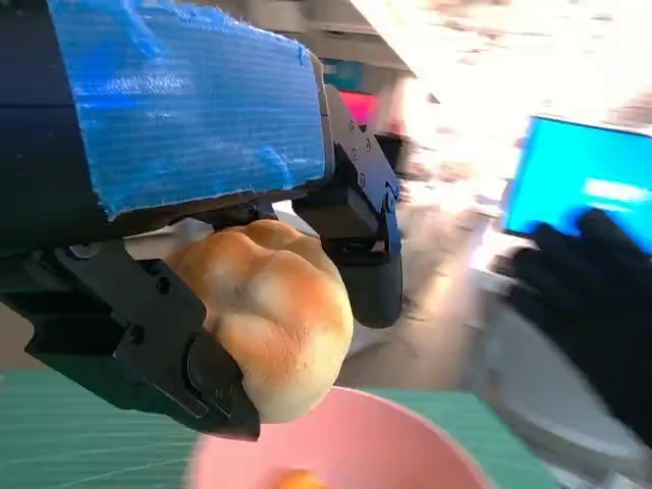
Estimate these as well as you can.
Q1. Calculate the distance from the point at 22,472 to the bun at pixel 270,316.
1. 64 millimetres
2. 110 millimetres
3. 190 millimetres
4. 328 millimetres
A1. 4

Q2. Now find how far the point at 149,435 is from the point at 614,188.
1. 2376 millimetres
2. 1411 millimetres
A2. 2

Q3. How far from the camera would you say the bun at pixel 270,316 is?
1. 226 millimetres
2. 29 millimetres
3. 114 millimetres
4. 58 millimetres
A3. 3

Q4. At what distance from the camera does the point at 22,472 appear?
1. 627 millimetres
2. 306 millimetres
3. 149 millimetres
A4. 2

Q5. Measure the point at 630,455 to the point at 485,296, straight line.
1. 511 millimetres
2. 143 millimetres
3. 270 millimetres
A5. 1

Q6. Need the closer of the point at 620,184 and the point at 554,371 to the camera.
1. the point at 620,184
2. the point at 554,371
A6. 2

Q7. Could you work out the distance between the point at 554,371 and the point at 620,184?
1. 136 millimetres
2. 295 millimetres
3. 641 millimetres
A7. 3

